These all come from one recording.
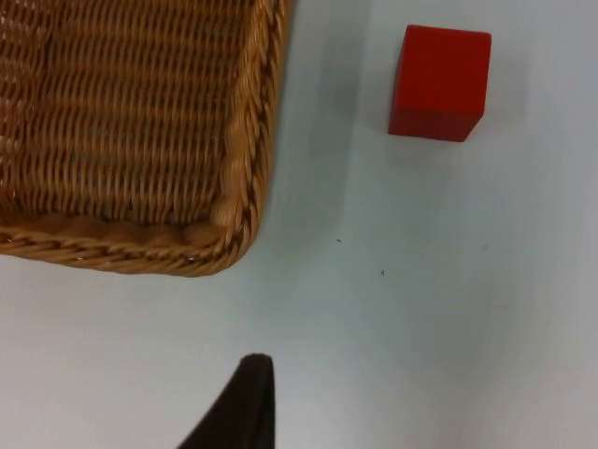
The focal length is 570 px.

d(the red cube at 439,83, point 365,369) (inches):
6.9
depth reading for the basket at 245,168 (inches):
12.3
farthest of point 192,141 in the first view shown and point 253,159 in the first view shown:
point 192,141 in the first view shown
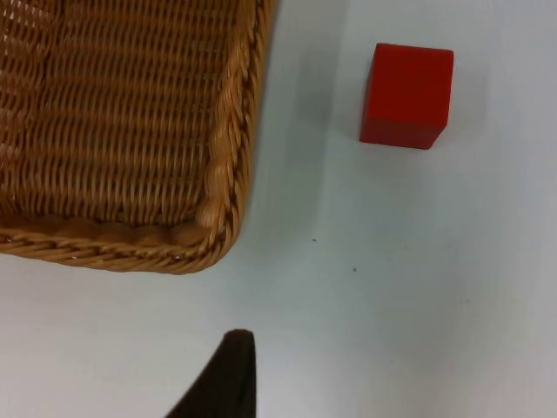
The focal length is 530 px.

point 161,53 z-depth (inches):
15.5
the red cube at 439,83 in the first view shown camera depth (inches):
12.9
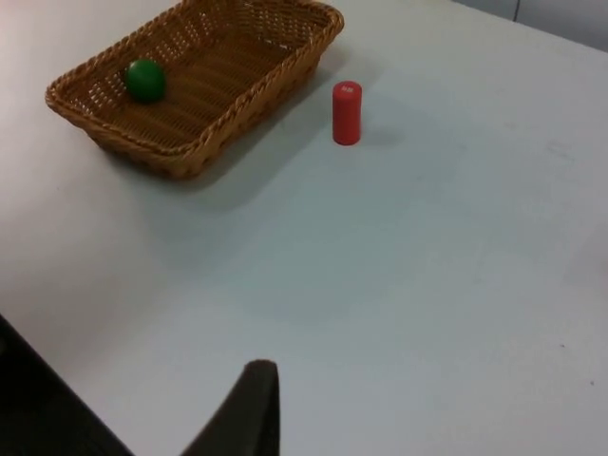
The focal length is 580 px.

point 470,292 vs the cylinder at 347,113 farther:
cylinder at 347,113
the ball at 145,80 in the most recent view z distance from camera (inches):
24.8
